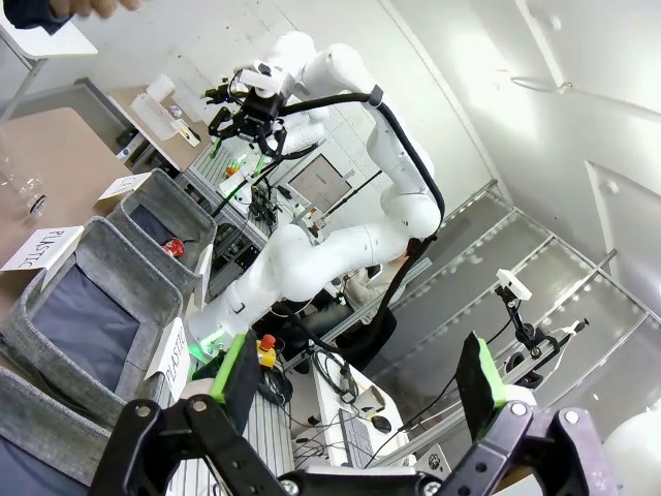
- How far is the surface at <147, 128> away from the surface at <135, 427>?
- That's roughly 188.5cm.
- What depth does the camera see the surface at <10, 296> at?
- The camera is 39.6cm from the surface at <10, 296>.
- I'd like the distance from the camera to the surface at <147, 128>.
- That's 162.8cm.
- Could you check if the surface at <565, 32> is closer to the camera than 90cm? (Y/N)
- N.
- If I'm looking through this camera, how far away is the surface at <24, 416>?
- 28.8cm.
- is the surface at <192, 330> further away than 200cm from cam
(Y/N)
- N.
